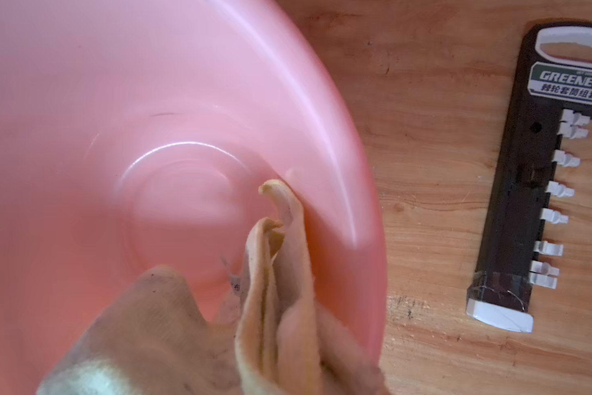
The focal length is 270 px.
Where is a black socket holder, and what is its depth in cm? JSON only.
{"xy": [526, 185], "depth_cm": 25.8}
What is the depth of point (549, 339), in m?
0.263
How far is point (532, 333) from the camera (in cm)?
26.5
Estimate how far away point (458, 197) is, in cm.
27.8
